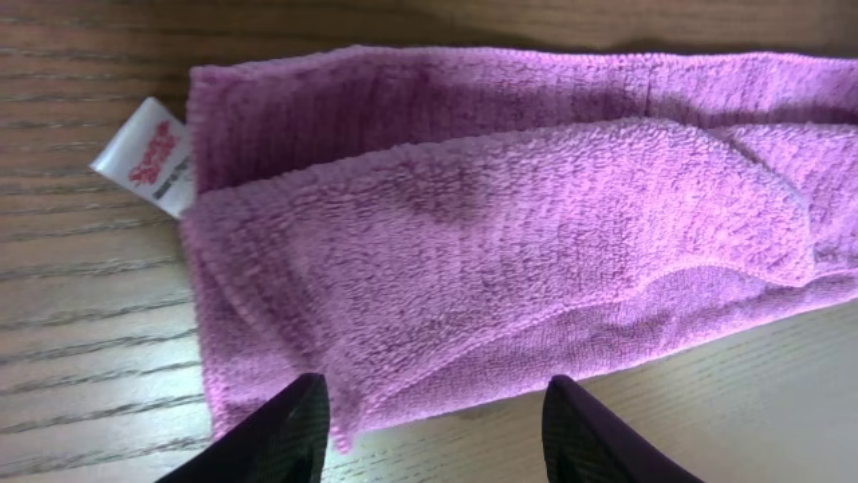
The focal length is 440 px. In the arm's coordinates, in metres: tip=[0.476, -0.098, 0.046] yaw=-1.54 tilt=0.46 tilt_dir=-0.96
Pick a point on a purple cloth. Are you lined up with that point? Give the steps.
Purple cloth: pixel (489, 219)
Going straight down, the gripper lands at: (379, 330)
Error right in the image ≈ 0.033 m
Error up in the image ≈ 0.033 m
Image right, in the arm's axes = (cos(yaw), sin(yaw)) = (cos(-1.54), sin(-1.54)) = (0.031, -1.000)
Image up, in the arm's axes = (-sin(yaw), cos(yaw)) = (1.000, 0.031)
Move = error right * image right + error up * image up = 0.033 * (0.031, -1.000) + 0.033 * (1.000, 0.031) = (0.034, -0.032) m
Target = tip + move = (0.476, -0.098) + (0.034, -0.032) = (0.510, -0.130) m
Length of the move = sqrt(0.034^2 + (-0.032)^2) = 0.047 m
Lined up (within 0.02 m)? 0.047 >= 0.02, so no
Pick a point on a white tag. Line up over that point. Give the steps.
White tag: pixel (144, 158)
Going straight down, the gripper lands at: (379, 330)
Error right in the image ≈ -0.057 m
Error up in the image ≈ 0.050 m
Image right, in the arm's axes = (cos(yaw), sin(yaw)) = (cos(-1.54), sin(-1.54)) = (0.031, -1.000)
Image up, in the arm's axes = (-sin(yaw), cos(yaw)) = (1.000, 0.031)
Move = error right * image right + error up * image up = -0.057 * (0.031, -1.000) + 0.050 * (1.000, 0.031) = (0.048, 0.059) m
Target = tip + move = (0.476, -0.098) + (0.048, 0.059) = (0.524, -0.039) m
Length of the move = sqrt(0.048^2 + 0.059^2) = 0.076 m
Lined up before moving (within 0.02 m)? 0.076 >= 0.02, so no
